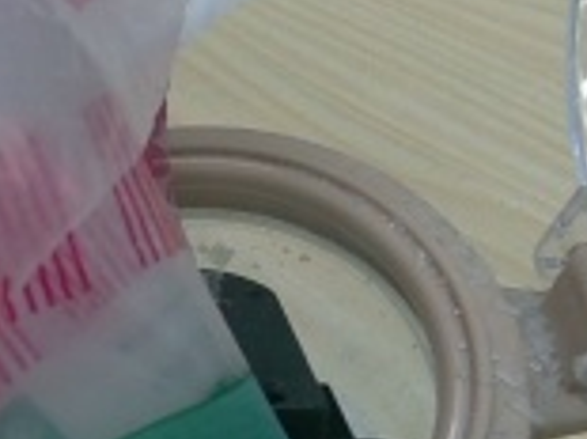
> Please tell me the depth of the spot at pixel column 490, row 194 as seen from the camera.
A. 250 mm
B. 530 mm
A
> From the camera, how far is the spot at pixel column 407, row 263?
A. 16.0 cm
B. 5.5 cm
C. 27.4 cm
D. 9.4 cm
D
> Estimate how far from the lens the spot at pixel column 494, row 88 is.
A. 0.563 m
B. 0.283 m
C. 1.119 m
B
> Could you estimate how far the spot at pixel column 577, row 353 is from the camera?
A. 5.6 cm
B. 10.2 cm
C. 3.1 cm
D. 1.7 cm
B
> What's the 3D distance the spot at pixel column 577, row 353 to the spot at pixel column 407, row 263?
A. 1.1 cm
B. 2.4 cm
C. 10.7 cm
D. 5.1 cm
B
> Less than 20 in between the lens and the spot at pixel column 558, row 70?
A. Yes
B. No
A
